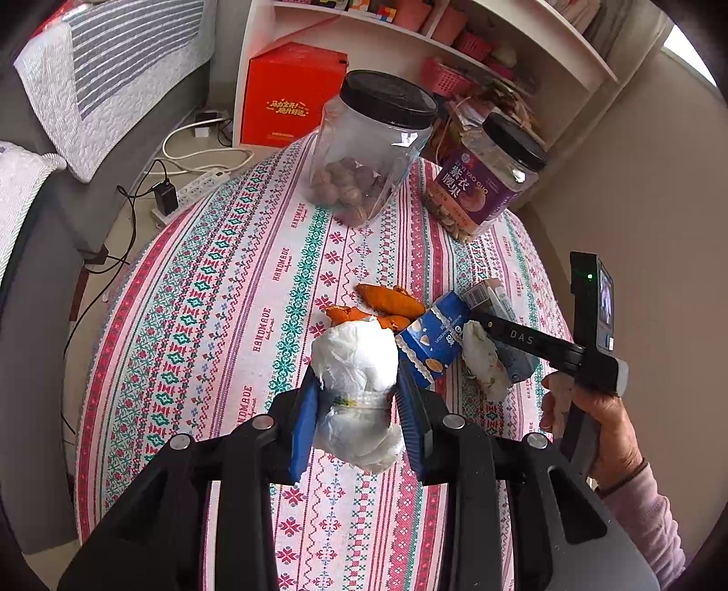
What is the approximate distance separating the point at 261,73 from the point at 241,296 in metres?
0.667

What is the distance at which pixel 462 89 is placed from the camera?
723mm

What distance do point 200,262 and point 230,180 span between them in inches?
5.35

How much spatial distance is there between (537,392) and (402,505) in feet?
0.732

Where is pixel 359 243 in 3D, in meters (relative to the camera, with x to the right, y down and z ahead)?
(0.002, -0.064, 0.310)

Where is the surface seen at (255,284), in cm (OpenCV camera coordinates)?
(-9.5, -1.5, 24.8)

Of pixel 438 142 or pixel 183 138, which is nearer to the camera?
pixel 183 138

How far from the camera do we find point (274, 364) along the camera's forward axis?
22.0 centimetres

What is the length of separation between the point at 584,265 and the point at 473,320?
0.130 meters

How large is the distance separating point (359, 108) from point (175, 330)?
24.6 cm

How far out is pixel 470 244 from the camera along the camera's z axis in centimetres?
37.1

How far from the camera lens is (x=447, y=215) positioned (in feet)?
1.172

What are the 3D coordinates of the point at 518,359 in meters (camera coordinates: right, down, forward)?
(0.169, 0.062, 0.255)

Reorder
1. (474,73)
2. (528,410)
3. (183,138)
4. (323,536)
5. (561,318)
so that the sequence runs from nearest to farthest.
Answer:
(323,536) → (528,410) → (561,318) → (183,138) → (474,73)

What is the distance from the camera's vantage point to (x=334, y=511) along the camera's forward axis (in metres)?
0.177

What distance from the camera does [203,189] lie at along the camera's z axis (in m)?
0.557

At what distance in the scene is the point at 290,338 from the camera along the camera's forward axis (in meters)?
0.235

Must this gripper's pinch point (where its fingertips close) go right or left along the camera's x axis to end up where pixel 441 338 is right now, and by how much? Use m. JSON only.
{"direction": "right", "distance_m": 0.081}

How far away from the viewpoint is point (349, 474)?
0.196m

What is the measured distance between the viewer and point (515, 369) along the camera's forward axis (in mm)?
259

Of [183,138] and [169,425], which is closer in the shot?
[169,425]

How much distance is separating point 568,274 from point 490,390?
31.69 inches

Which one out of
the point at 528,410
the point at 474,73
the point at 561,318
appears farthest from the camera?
the point at 474,73

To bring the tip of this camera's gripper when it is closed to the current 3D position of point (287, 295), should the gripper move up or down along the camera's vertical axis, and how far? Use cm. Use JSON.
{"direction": "up", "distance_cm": 4.0}

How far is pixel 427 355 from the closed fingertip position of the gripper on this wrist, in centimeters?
13.4

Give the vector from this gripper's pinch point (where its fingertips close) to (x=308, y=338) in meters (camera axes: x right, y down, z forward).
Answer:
(-0.043, -0.002, 0.109)

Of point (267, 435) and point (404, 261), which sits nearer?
point (267, 435)
